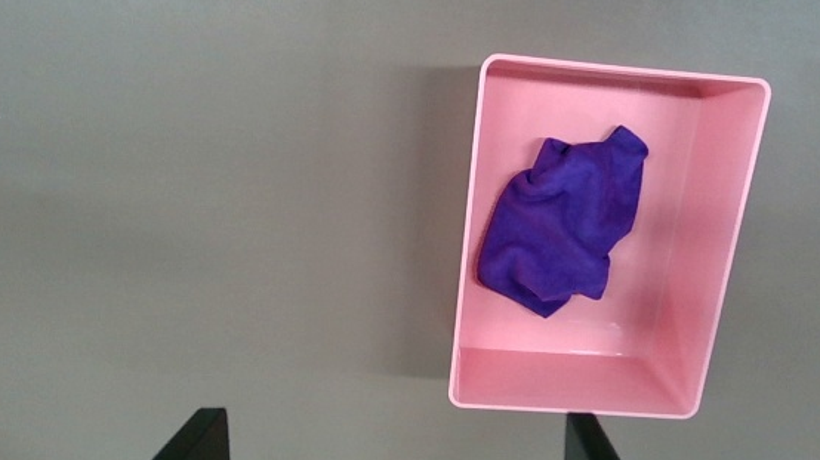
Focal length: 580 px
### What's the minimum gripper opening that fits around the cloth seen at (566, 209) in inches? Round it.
Roughly 5 inches.

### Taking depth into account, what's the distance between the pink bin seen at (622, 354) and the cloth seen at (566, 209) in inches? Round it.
Roughly 8 inches.

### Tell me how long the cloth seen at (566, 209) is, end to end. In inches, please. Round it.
Roughly 7 inches.

